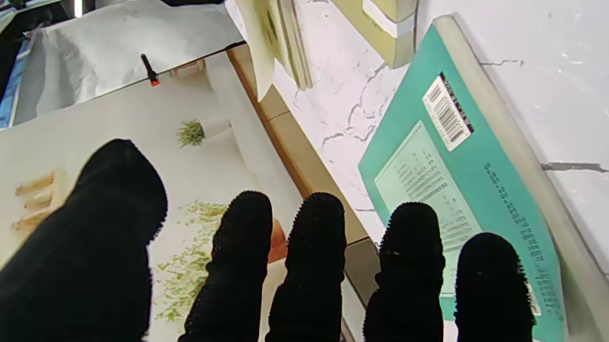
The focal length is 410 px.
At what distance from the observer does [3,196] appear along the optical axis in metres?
0.923

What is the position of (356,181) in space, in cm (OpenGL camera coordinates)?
(5.3, -1.2, -42.9)

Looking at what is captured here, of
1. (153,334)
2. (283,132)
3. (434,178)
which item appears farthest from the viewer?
(283,132)

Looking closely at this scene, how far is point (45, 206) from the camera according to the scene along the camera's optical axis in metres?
0.876

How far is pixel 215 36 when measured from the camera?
2.091 m

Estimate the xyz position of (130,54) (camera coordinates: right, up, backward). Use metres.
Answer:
(-0.924, 0.614, -2.212)

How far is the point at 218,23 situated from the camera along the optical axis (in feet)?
7.088

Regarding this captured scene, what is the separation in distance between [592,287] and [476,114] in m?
0.076

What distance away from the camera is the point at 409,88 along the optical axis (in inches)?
8.62

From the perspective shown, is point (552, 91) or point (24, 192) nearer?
point (552, 91)

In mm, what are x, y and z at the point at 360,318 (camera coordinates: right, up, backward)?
(78, -208, -573)

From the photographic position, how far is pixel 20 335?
0.053 metres

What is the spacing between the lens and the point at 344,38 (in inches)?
12.10

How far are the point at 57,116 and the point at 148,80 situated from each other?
25.3cm

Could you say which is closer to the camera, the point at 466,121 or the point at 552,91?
the point at 552,91

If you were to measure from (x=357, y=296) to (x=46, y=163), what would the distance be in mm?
822

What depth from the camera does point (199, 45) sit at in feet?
6.850

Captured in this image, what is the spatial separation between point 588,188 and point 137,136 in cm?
98.0

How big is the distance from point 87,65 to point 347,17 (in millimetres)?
2386

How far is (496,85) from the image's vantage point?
168mm

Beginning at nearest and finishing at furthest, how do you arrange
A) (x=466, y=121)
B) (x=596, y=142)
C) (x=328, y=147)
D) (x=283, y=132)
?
(x=596, y=142), (x=466, y=121), (x=328, y=147), (x=283, y=132)

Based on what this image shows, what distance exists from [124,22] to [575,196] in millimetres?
2734

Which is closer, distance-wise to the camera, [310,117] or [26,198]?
[310,117]
